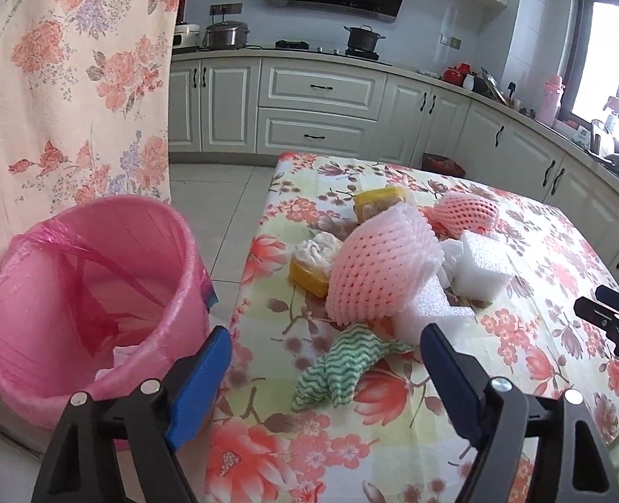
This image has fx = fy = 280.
[request] Camera-wise, point [197, 60] or point [511, 158], which is closer?
[reply] point [511, 158]
[request] which one is more distant point [477, 44] or point [291, 352]
[reply] point [477, 44]
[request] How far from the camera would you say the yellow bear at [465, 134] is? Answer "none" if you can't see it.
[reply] none
[request] Does the photo show a pink-lined bin? (Y/N)
[reply] Y
[request] Depth to the green wavy cloth at [342, 366], please. Answer "none" if you can't see it.
[reply] approximately 195 mm
